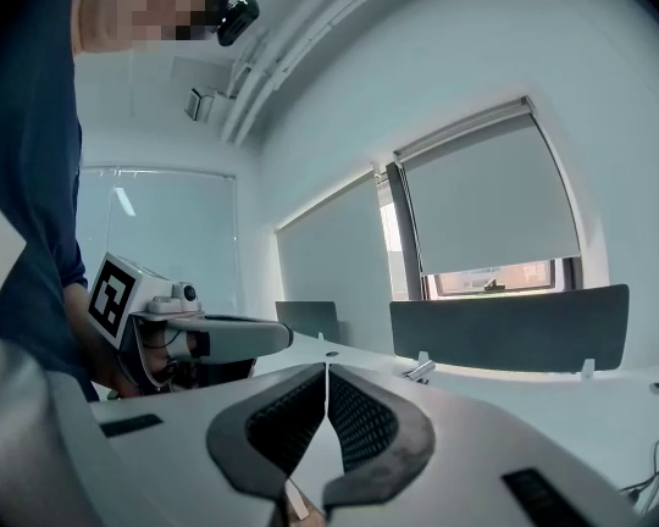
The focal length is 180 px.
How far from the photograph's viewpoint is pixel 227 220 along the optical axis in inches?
62.57

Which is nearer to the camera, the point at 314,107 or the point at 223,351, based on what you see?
the point at 223,351

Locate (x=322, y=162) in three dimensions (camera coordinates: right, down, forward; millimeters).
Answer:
(-44, -641, 1102)

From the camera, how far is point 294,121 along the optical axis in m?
1.348

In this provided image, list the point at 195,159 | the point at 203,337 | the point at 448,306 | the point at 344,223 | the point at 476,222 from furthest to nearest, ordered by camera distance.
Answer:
the point at 195,159 > the point at 344,223 > the point at 476,222 > the point at 448,306 > the point at 203,337

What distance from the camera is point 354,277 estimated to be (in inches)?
42.88

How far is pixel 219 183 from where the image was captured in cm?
155.9

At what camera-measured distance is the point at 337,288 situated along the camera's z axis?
119.6cm

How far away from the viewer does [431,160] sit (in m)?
0.786

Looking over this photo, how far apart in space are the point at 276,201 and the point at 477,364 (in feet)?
5.509

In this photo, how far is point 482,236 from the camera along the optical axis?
64.3 centimetres

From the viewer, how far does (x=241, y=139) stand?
163.1 cm

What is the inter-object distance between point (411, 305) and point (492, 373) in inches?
14.54

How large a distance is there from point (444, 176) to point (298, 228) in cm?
112.8

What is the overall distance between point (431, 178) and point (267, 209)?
1.388 meters

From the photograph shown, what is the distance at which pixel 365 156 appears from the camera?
3.026 feet

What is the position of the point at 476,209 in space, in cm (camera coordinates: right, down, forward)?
(62.8, -24.3, 65.5)

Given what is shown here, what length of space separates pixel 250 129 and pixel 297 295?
1918 millimetres

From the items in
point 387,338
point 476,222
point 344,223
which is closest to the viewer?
point 476,222

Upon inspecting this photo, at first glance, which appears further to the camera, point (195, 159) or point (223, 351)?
point (195, 159)

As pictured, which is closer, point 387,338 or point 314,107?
point 387,338

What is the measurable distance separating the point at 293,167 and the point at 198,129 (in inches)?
47.45

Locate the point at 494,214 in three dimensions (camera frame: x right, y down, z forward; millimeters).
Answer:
(679, -216, 600)
